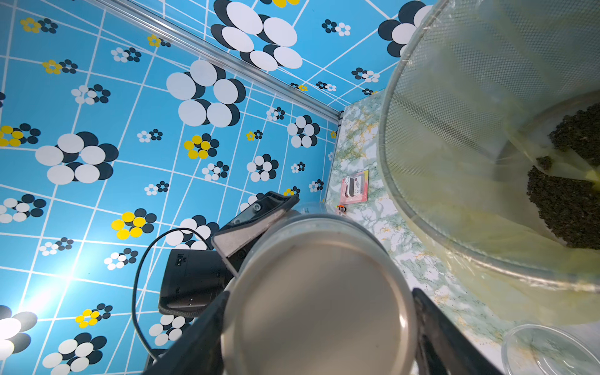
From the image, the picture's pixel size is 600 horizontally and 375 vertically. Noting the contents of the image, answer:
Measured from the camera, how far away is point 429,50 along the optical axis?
25.0 cm

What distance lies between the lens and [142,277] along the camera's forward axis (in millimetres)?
650

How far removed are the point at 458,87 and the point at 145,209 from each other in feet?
2.695

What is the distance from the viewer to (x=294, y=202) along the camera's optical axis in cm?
15.6

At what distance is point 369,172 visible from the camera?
2.090ft

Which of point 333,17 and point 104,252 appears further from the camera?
point 104,252

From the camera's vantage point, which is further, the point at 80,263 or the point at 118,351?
the point at 118,351

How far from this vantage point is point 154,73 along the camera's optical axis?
2.096 feet

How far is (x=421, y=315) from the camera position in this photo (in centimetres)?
7.8

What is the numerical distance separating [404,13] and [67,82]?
852 mm

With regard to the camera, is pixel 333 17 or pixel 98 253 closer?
pixel 333 17

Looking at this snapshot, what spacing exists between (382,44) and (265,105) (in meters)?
0.453

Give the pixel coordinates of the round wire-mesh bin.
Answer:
(454,97)

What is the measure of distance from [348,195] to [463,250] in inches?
21.11

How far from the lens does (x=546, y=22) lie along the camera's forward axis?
223 mm

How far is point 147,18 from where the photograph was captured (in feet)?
2.005

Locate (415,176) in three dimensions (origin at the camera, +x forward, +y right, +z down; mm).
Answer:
(236, 117, -8)

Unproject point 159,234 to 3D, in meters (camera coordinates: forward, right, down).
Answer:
(0.666, -0.486, 0.150)
